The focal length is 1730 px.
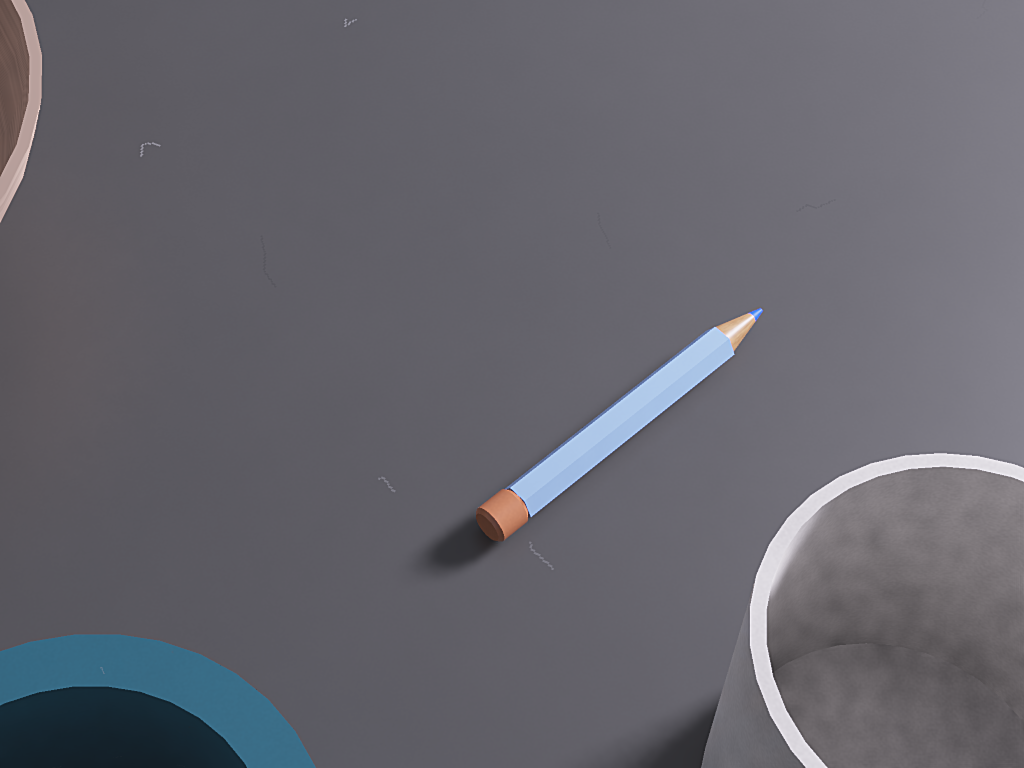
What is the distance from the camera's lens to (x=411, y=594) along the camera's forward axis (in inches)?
15.91

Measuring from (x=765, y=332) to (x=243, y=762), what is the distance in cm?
18.8

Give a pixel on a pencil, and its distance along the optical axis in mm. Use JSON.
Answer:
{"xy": [610, 429], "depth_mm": 421}

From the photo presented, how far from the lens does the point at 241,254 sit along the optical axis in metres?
0.460

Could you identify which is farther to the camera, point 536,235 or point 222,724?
point 536,235

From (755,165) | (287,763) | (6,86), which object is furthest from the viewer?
(755,165)

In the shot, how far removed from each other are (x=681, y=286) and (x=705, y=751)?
0.435 ft

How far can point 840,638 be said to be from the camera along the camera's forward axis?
1.286 ft

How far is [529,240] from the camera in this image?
0.465m

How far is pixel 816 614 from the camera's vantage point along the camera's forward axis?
14.80 inches

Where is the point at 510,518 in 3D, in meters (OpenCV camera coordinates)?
(0.000, 0.032, 0.407)

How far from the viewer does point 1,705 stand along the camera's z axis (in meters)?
0.335

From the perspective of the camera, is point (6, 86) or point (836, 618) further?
point (6, 86)

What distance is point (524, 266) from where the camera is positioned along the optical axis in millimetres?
460

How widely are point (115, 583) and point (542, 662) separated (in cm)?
10.1

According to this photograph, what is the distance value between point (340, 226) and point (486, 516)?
10.3 cm

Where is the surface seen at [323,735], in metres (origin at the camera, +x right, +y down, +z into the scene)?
(-0.042, 0.078, 0.384)

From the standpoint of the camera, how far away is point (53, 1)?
51.3 centimetres
